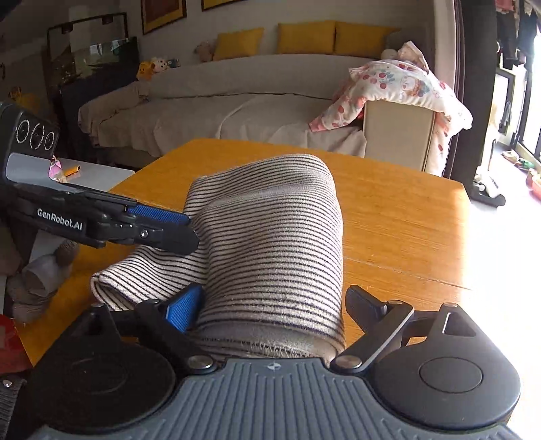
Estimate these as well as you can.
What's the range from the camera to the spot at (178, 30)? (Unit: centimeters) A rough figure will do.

Seen from the camera, the spot at (178, 30) lies at a depth of 165cm.

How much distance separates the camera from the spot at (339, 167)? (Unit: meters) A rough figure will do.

Looking through the camera, the spot at (339, 167) is about 0.40m away.

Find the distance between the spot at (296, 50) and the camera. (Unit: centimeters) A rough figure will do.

Relative to the camera, the spot at (296, 50) sits at a depth of 132cm.

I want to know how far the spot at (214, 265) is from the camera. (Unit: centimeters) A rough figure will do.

The spot at (214, 265) lies at roughly 14cm from the camera.

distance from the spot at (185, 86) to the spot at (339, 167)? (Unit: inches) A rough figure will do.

The segment joining the spot at (185, 86) and the spot at (339, 167) has a length of 74in.

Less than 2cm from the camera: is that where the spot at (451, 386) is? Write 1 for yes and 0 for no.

0

